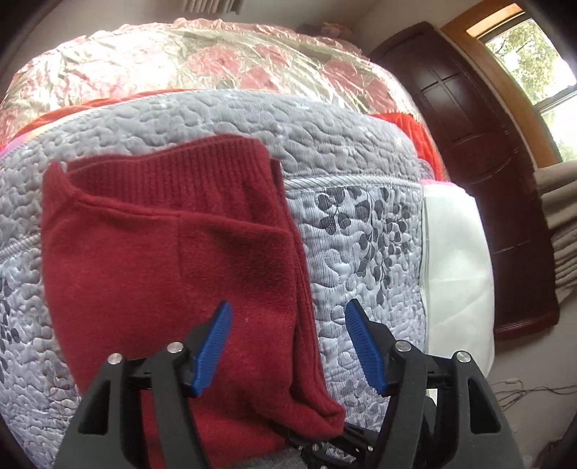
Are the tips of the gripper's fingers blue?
Yes, they are blue.
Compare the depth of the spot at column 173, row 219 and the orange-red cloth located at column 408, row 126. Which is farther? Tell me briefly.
Looks like the orange-red cloth located at column 408, row 126.
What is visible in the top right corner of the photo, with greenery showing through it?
A window
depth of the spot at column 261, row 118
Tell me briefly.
I'd say 220 millimetres.
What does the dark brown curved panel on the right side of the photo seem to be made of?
It seems to be made of polished dark wood.
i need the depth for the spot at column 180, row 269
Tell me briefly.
It's 155 millimetres away.
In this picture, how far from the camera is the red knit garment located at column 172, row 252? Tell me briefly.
About 155 millimetres.
